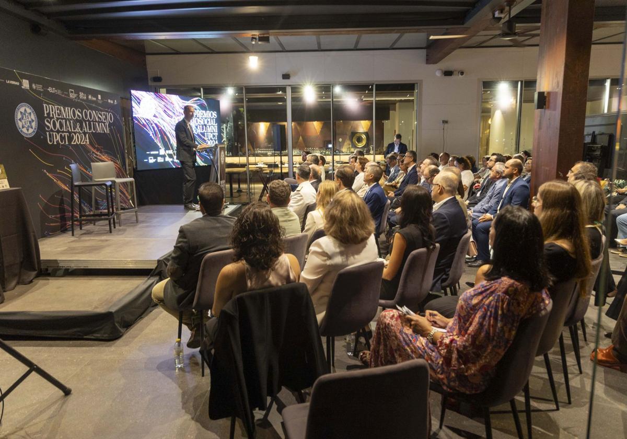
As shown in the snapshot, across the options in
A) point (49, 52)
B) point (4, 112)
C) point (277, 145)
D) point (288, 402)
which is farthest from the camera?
point (277, 145)

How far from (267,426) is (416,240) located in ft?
4.64

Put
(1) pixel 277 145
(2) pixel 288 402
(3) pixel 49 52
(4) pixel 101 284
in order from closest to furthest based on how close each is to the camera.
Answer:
1. (2) pixel 288 402
2. (4) pixel 101 284
3. (3) pixel 49 52
4. (1) pixel 277 145

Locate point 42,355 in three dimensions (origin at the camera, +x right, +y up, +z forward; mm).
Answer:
(-2062, -1030, 3252)

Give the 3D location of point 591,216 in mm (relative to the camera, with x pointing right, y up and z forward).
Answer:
(1902, 23, 2932)

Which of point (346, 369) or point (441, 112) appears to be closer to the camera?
point (346, 369)

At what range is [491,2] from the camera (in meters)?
5.42

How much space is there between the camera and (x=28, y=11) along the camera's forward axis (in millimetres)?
5859

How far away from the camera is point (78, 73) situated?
24.1ft

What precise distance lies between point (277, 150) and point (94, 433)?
808 cm

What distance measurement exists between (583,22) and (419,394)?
15.0 ft

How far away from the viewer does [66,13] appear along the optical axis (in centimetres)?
627

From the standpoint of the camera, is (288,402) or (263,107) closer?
(288,402)

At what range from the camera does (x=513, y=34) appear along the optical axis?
21.7 ft

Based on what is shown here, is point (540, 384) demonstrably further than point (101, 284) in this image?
No

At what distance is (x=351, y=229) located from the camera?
8.09ft

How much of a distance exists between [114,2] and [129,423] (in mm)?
5521

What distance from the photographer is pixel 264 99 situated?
10844 mm

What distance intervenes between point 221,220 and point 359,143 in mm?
8816

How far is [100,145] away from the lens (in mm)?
7281

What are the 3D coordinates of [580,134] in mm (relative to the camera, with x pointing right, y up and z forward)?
(2761, 877, 4422)

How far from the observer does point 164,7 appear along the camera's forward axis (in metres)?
6.12

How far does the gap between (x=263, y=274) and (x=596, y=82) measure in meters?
11.3
